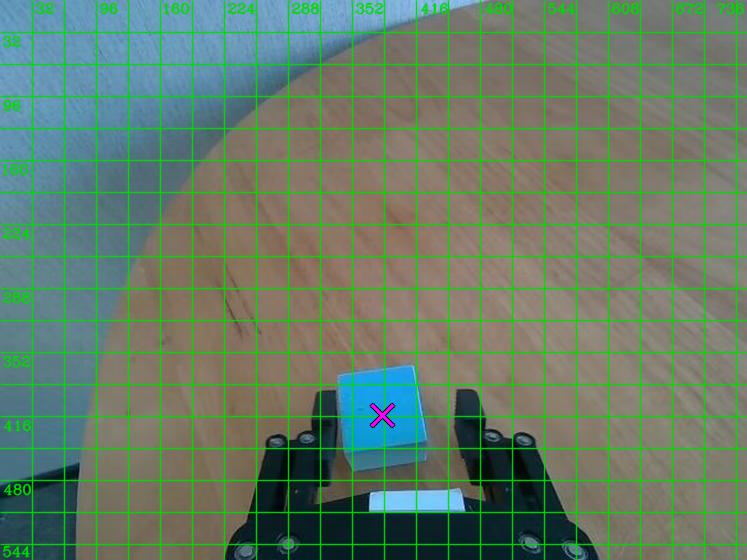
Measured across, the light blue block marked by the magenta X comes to 3 centimeters.
